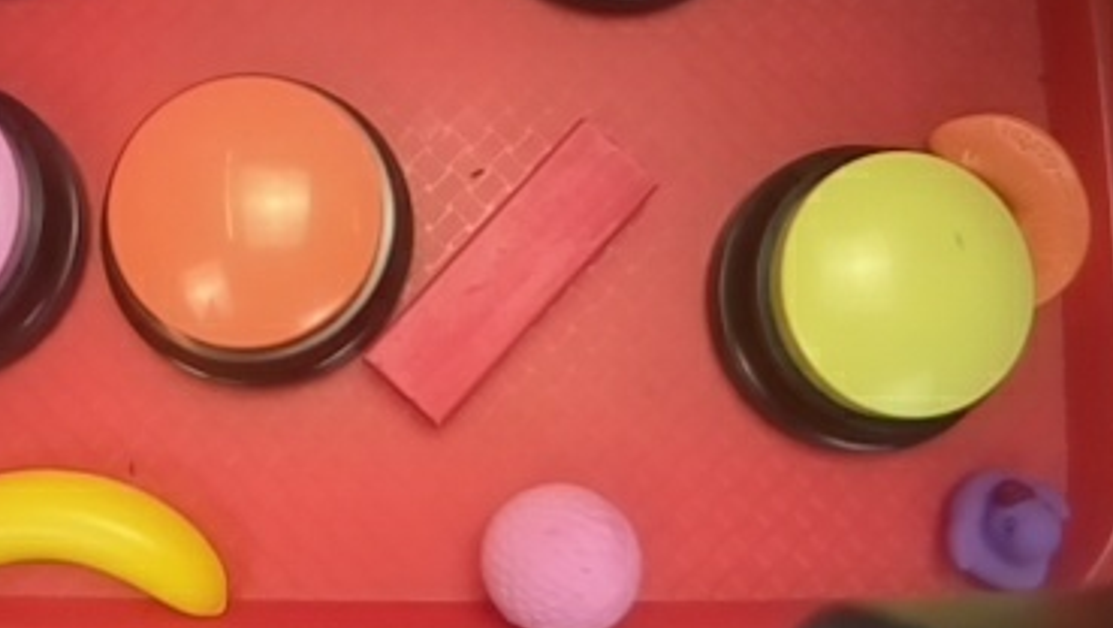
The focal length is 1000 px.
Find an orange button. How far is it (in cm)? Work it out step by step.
Location: (257, 215)
Endpoints: (257, 76), (257, 378)
Size in pixels = 378 − 76 = 302 px
Physical size ≈ 8.0 cm
Distance from the camera = focal length × physical size / size in pixels = 1000 × 8.0 / 302 = 26.5 cm
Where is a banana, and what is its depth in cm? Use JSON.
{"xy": [67, 538], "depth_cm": 25.9}
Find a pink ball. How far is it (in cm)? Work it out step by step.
Location: (562, 563)
Endpoints: (481, 561), (640, 561)
Size in pixels = 640 − 481 = 159 px
Physical size ≈ 4.2 cm
Distance from the camera = focal length × physical size / size in pixels = 1000 × 4.2 / 159 = 26.4 cm
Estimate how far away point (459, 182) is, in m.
0.292
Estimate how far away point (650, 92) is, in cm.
29.5
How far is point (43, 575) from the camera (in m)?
0.278
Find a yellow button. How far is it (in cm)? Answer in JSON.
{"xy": [903, 282], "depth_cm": 25.8}
